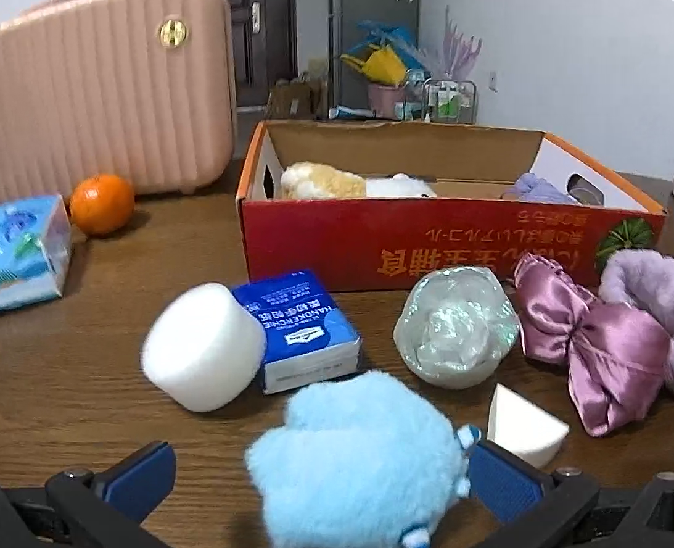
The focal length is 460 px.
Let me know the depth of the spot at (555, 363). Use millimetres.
241mm
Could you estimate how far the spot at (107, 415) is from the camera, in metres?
0.218m
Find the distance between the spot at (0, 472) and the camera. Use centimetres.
17.7cm
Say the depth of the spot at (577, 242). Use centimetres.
30.6cm
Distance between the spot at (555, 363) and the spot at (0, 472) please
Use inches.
12.4in
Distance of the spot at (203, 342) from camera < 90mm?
No
